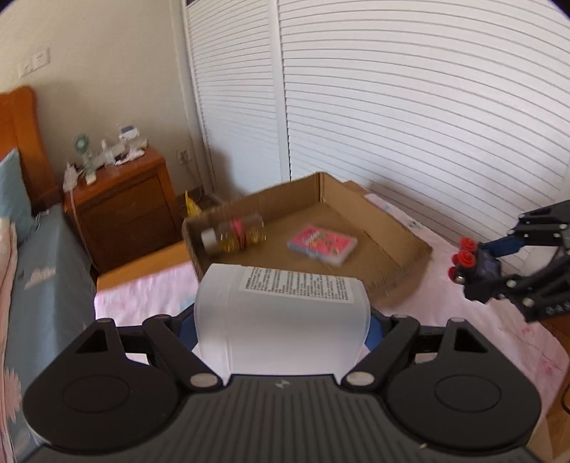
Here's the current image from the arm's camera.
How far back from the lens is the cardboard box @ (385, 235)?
0.353 meters
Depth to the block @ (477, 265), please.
0.183 meters
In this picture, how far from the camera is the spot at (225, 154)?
1.305 meters
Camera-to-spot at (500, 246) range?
0.190 meters
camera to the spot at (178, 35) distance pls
1.009 meters
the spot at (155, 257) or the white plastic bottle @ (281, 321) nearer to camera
the white plastic bottle @ (281, 321)
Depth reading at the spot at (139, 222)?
1.050 meters
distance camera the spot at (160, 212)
1.099 meters
